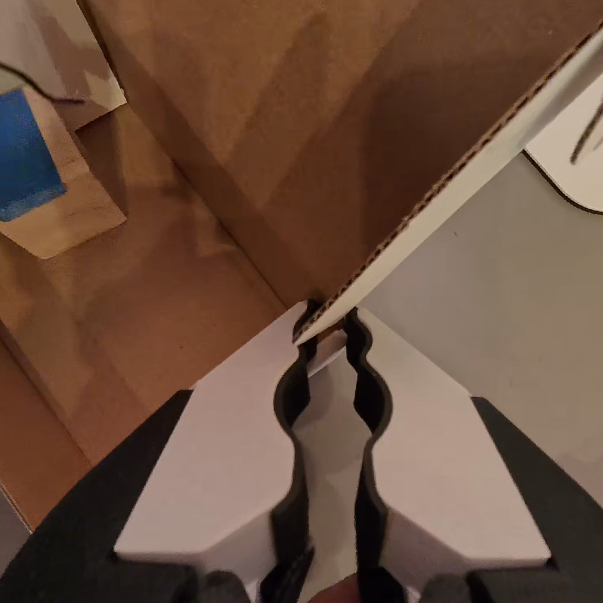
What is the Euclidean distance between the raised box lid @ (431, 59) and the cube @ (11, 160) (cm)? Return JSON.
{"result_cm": 14.0}
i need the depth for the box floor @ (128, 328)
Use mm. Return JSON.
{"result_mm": 187}
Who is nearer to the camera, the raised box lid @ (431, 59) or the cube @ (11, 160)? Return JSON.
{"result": "raised box lid"}
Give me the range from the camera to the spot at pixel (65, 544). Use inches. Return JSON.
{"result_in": 2.5}
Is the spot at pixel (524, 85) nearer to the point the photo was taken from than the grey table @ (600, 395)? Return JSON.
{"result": true}
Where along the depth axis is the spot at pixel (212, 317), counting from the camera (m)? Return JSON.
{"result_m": 0.189}
